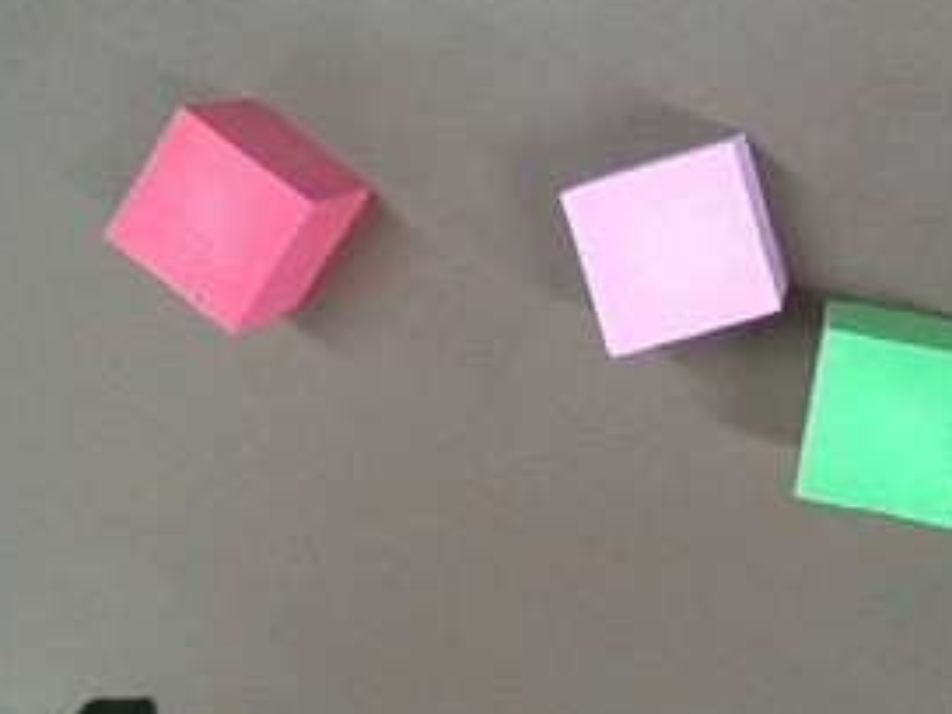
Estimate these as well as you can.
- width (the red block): 80 mm
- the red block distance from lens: 490 mm
